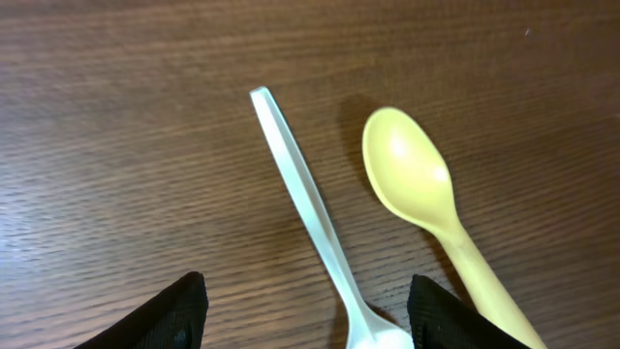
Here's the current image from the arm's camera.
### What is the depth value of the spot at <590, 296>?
15.3 centimetres

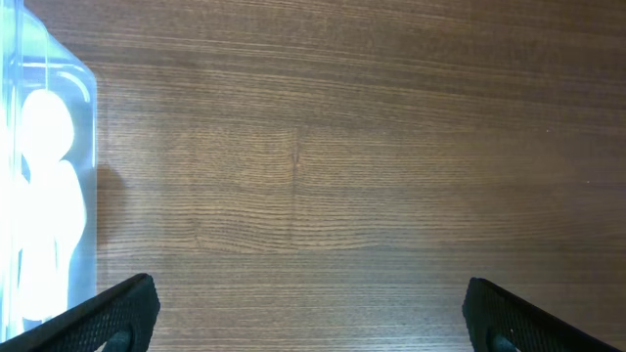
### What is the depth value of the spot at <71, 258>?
21.7 centimetres

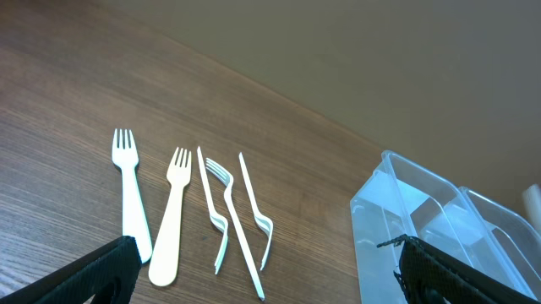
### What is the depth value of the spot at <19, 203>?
22.0 centimetres

